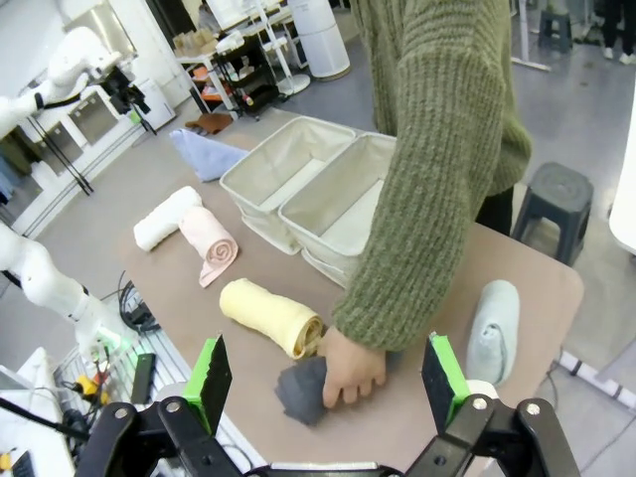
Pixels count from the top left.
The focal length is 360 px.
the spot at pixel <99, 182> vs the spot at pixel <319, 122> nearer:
spot at pixel <319, 122>
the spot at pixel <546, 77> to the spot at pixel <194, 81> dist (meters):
3.4
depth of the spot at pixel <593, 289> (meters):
1.3
